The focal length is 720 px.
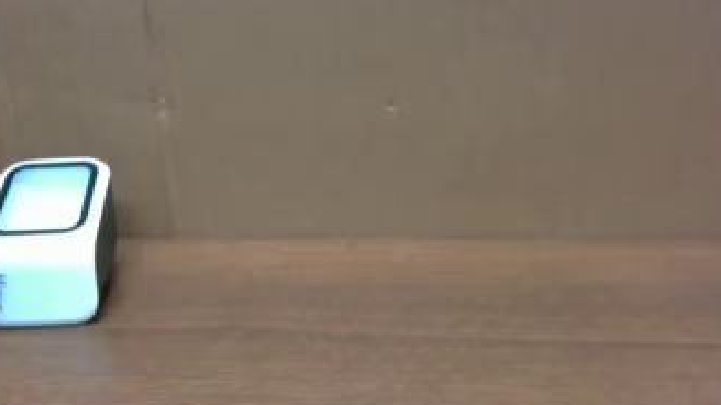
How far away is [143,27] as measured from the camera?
0.57 m

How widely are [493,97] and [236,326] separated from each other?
27.5cm

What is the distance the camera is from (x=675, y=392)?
42.3 centimetres

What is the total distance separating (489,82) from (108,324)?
1.138ft

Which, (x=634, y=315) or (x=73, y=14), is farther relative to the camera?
(x=73, y=14)

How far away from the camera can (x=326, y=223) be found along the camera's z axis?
2.071 ft

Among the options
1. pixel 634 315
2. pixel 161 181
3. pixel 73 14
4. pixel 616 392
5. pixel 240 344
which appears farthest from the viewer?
pixel 161 181

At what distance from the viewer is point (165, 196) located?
625 mm

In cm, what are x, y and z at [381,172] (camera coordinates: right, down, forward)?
(1.6, -2.4, 61.4)

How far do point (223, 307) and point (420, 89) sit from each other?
23.5 cm

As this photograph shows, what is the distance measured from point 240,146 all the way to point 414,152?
0.480 feet

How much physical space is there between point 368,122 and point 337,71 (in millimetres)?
48

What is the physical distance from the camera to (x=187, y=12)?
57.1 cm

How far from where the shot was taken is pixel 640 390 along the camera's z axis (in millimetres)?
425

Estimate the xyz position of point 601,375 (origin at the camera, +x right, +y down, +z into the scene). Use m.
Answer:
(0.144, 0.104, 0.439)

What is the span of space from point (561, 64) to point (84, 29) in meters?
0.38

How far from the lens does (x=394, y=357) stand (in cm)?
45.3

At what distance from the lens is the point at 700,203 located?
62.2cm

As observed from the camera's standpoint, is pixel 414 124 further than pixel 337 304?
Yes

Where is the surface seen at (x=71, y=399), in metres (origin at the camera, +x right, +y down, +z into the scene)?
(-0.174, 0.118, 0.406)

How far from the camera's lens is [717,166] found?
610mm

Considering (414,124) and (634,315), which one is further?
(414,124)

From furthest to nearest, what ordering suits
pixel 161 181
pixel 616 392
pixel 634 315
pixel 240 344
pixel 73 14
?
pixel 161 181 > pixel 73 14 > pixel 634 315 > pixel 240 344 > pixel 616 392
